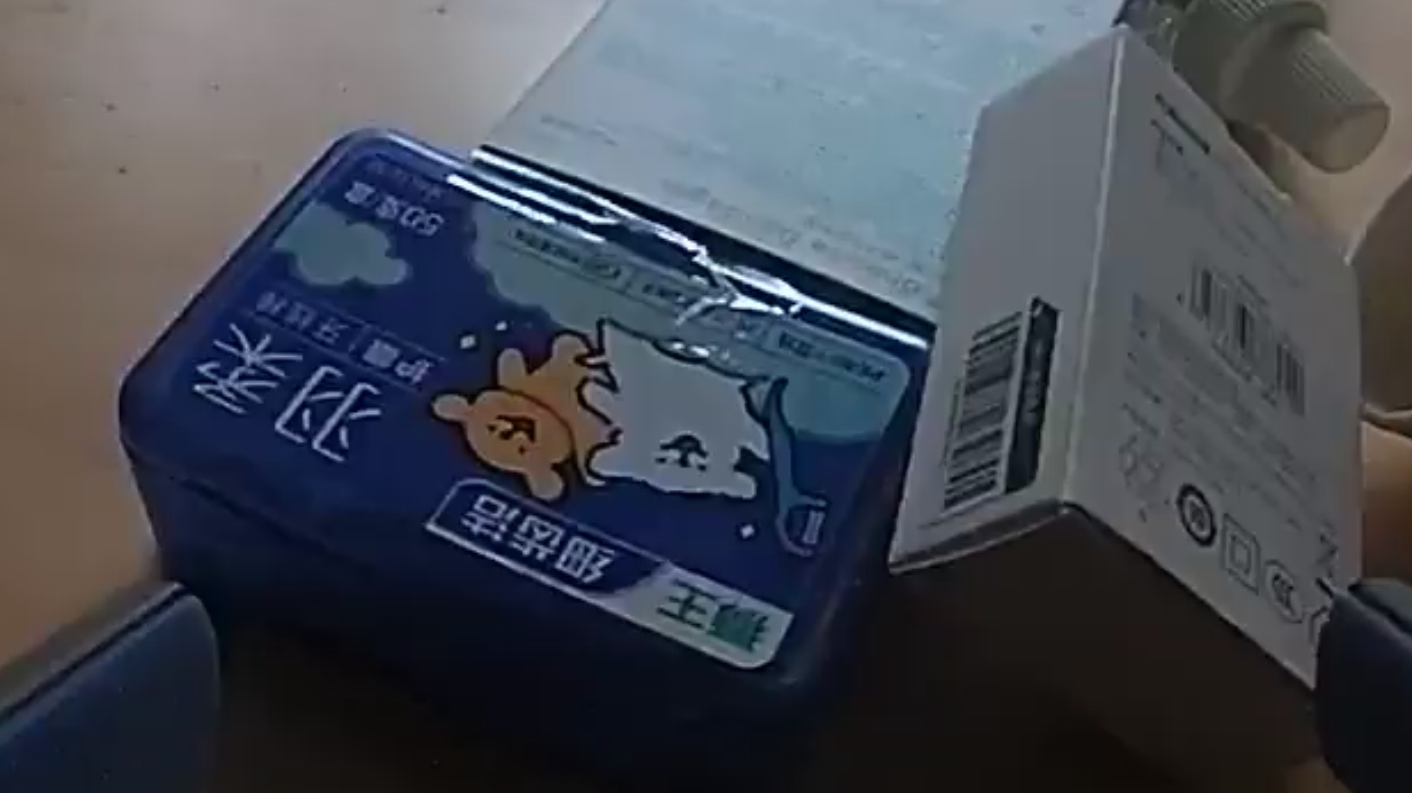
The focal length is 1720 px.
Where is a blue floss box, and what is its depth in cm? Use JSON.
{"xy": [480, 427], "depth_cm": 18.2}
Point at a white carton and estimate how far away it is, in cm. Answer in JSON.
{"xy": [1128, 468], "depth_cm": 16.7}
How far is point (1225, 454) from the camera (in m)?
0.18
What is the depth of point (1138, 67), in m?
0.20
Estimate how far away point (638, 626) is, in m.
0.17
